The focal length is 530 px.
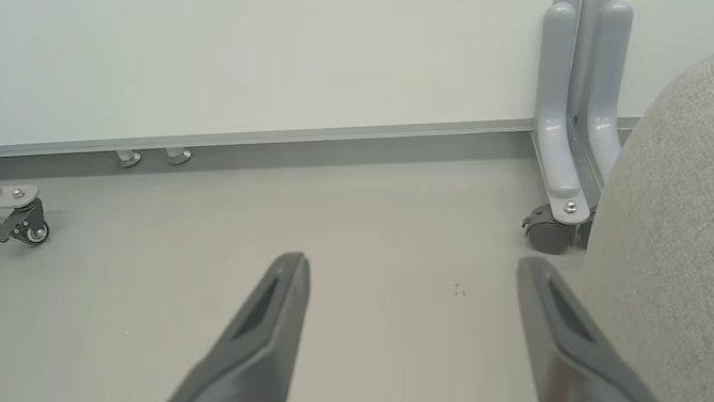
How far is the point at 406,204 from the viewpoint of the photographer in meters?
0.736

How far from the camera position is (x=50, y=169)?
93.3cm

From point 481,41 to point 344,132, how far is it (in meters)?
0.234

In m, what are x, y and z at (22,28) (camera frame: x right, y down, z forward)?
(-0.445, -0.230, 0.724)

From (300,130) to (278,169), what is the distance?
0.091 meters

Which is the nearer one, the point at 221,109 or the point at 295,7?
the point at 295,7

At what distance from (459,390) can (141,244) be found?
19.25 inches

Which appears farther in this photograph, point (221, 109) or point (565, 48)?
point (221, 109)

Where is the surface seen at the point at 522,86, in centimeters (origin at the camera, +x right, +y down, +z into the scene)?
(22.5, -15.5, 70.4)

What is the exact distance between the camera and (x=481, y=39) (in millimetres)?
668

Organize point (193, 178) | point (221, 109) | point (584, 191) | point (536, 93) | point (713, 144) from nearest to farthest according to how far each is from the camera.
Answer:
point (713, 144) → point (584, 191) → point (536, 93) → point (221, 109) → point (193, 178)

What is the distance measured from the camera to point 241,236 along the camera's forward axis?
73.5 centimetres

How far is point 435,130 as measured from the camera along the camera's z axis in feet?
2.493

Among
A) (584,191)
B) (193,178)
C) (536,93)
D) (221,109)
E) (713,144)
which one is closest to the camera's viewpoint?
(713,144)

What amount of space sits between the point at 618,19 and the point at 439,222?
1.085ft

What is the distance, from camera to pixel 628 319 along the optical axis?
12.17 inches

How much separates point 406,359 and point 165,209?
1.492 ft

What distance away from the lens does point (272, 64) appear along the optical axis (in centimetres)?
72.1

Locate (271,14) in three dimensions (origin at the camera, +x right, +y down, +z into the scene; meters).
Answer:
(-0.107, -0.236, 0.679)

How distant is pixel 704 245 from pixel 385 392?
35.6 cm

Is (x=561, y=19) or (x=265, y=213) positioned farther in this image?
(x=265, y=213)

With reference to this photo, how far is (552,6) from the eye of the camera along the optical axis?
627 mm

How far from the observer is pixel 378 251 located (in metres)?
0.674
